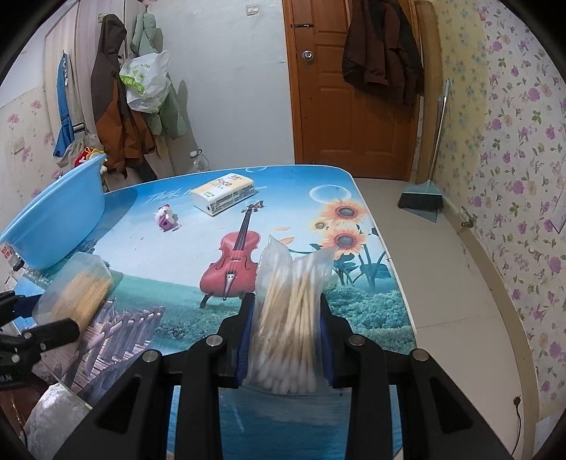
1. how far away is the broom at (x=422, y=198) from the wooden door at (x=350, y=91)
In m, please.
0.811m
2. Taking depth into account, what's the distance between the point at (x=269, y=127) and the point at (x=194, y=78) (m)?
0.670m
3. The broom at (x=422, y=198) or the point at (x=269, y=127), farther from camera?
the point at (x=269, y=127)
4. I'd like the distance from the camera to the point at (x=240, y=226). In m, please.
0.207m
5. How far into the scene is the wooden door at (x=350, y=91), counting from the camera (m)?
1.096m
